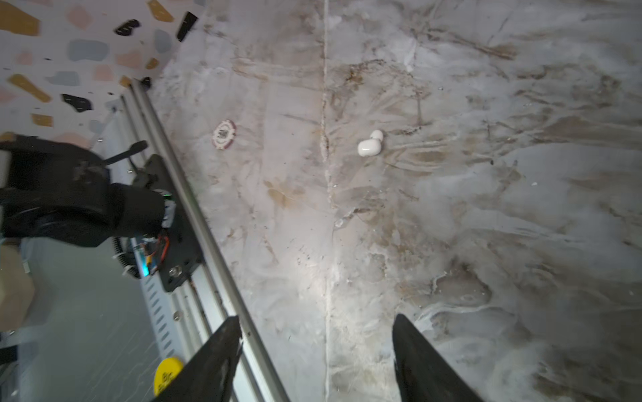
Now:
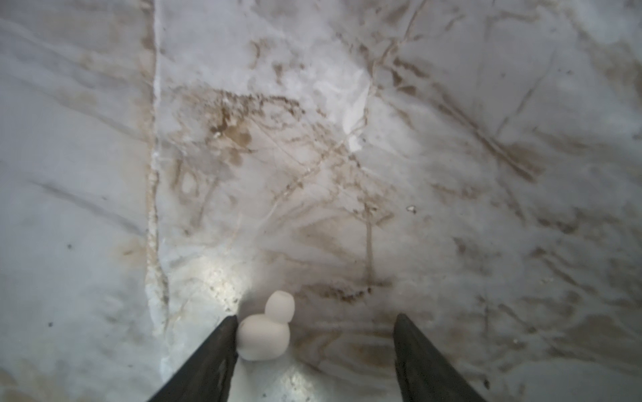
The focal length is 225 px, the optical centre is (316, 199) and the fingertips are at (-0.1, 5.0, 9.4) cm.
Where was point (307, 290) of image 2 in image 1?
[389, 133]
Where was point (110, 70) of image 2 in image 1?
[308, 69]
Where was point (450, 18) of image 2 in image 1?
[456, 3]
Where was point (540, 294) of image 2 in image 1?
[523, 113]
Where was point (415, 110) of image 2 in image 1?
[440, 46]
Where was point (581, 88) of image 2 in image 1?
[539, 8]
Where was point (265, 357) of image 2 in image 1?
[371, 155]
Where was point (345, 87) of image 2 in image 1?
[404, 47]
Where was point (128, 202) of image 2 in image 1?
[314, 114]
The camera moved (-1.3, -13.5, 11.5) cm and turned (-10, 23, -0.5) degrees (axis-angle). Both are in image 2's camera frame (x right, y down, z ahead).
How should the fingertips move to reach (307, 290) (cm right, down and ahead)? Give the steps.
In image 1: (389, 133)
Lens distortion: small
Without the rotation = (389, 133) rotated by (10, -23, 0.5) degrees = (298, 92)
Shift in y = 92 - 290 = -198 px
Pixels from centre = 92 - 199 = -107 px
Depth = (focal length × move down - pixels from centre × move ahead) / shift = (225 × (-13.5) - (-107) × 11.5) / (-198) = (-3037.5 - (-1230.5)) / (-198) = -1807 / (-198) = 9.1 cm
Right of the camera ≈ -0.4 cm
Down from the camera ≈ 3.5 cm
From the fingertips = (right, down, depth) - fingertips = (-0.4, 3.5, 9.1) - (-0.1, 5.0, 9.4) = (-0.3, -1.5, -0.3) cm
Would the fingertips close on that exact spot? maybe
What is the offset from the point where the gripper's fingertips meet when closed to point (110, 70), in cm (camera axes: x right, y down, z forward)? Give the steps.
In image 1: (308, 69)
Lens distortion: small
Without the rotation = (308, 69) rotated by (10, -23, 0.5) degrees = (204, -10)
Shift in x = 204 - 110 = 94 px
Pixels from centre = 204 - 316 = -112 px
Depth = (focal length × move right - pixels from centre × move ahead) / shift = (225 × (-1.3) - (-112) × 11.5) / 94 = (-292.5 - (-1288)) / 94 = 995.5 / 94 = 10.6 cm
Right of the camera ≈ -9.8 cm
Down from the camera ≈ -5.7 cm
From the fingertips = (right, down, depth) - fingertips = (-9.8, -5.7, 10.6) - (-0.1, 5.0, 9.4) = (-9.7, -10.7, 1.2) cm
Would the fingertips close on that exact spot? no
